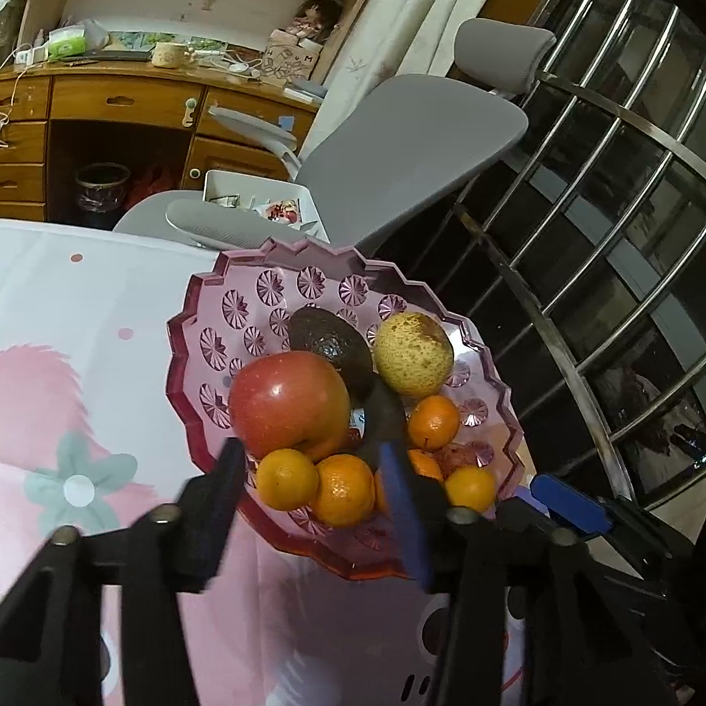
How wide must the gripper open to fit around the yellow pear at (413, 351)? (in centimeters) 6.3cm
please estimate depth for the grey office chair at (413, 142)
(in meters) 0.480m
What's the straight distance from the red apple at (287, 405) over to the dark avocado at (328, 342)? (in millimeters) 93mm
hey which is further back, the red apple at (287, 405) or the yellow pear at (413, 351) the yellow pear
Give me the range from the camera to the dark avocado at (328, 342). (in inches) 9.9in
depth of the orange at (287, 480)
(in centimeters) 15.3cm
